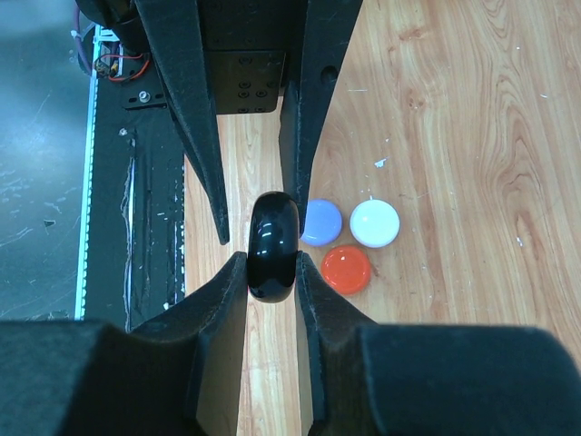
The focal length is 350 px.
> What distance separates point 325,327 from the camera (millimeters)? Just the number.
73
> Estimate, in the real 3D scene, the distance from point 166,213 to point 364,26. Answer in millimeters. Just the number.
328
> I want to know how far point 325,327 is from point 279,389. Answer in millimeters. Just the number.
316
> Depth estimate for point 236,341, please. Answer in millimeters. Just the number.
110
